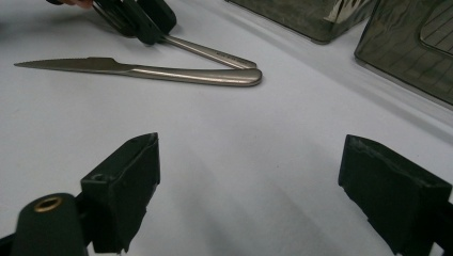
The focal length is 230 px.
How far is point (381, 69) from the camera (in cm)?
17.8
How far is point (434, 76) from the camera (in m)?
0.153
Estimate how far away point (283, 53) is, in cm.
20.5
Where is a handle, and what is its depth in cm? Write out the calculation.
Pixel: (229, 77)
Opposite edges: (122, 74), (261, 77)
Size in pixels = √((261 − 122)² + (77 − 74)²) = 139 px
Actual size ≈ 11.7 cm
Distance from the camera = focal length × actual size / size in pixels = 230 × 11.7 / 139 = 19.4 cm
